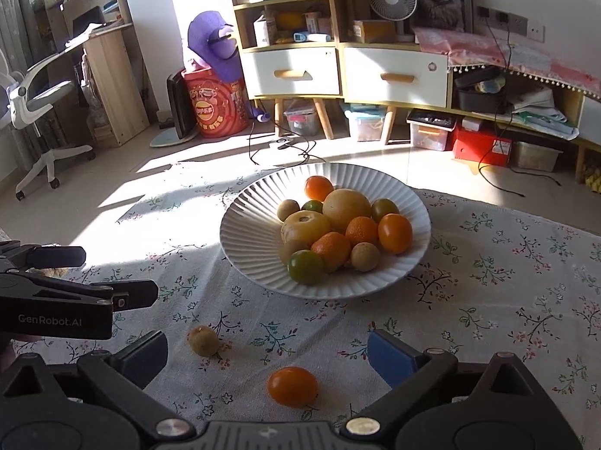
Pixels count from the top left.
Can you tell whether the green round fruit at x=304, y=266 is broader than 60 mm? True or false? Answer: false
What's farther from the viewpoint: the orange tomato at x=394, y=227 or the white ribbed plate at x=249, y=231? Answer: The white ribbed plate is further away.
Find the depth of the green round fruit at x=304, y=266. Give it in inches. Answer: Maybe 10.0 in.
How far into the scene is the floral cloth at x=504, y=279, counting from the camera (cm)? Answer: Close to 25.7 cm.
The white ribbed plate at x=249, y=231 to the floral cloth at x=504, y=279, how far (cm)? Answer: Around 26.9 cm, point to point.
